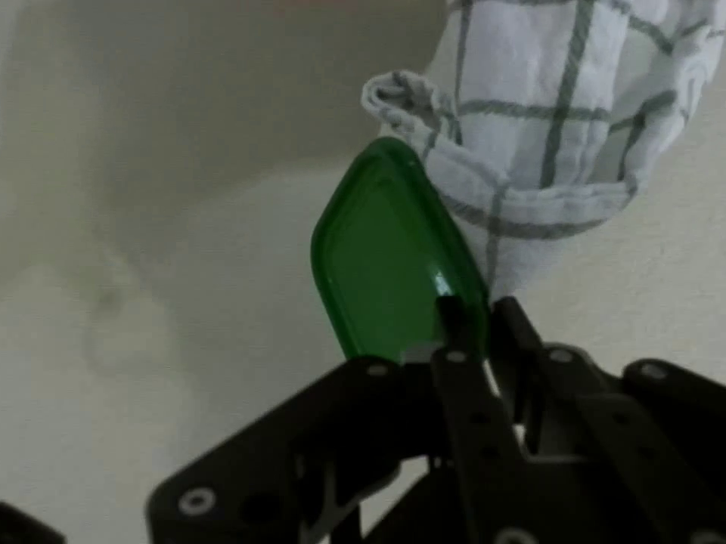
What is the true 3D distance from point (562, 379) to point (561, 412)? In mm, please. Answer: 12 mm
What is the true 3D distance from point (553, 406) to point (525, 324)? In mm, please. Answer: 38 mm
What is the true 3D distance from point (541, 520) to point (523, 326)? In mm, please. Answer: 77 mm
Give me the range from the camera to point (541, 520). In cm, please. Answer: 7.2 cm
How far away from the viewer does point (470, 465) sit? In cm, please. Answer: 8.4 cm
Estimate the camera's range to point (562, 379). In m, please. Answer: 0.117 m
